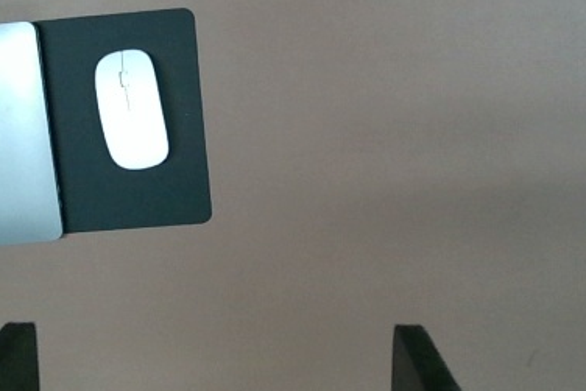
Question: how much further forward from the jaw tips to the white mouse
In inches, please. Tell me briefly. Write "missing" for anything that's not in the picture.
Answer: Around 16.1 inches forward.

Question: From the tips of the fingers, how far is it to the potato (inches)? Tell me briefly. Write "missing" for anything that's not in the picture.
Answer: missing

